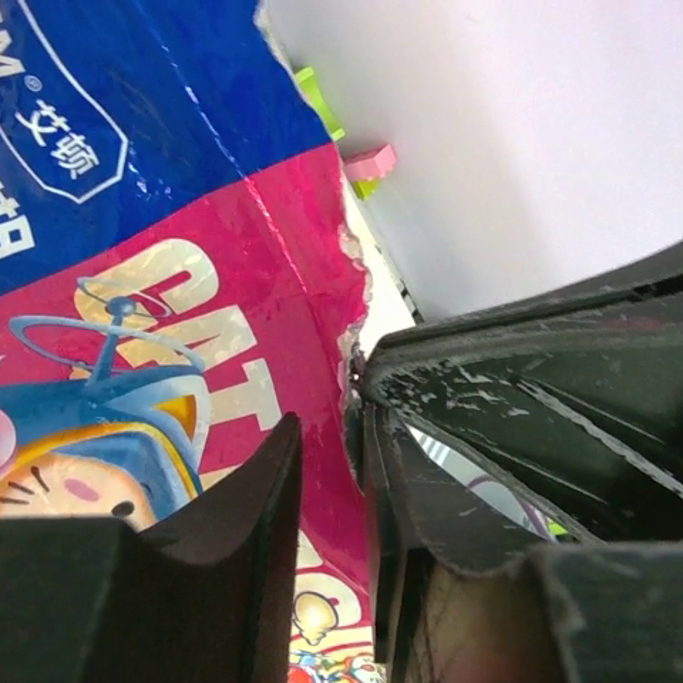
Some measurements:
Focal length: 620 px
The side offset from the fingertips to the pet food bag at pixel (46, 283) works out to 68mm left.
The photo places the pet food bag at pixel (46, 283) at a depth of 142mm.
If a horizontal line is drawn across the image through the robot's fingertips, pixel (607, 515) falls below it.
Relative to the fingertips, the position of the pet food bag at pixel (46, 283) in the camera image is higher.
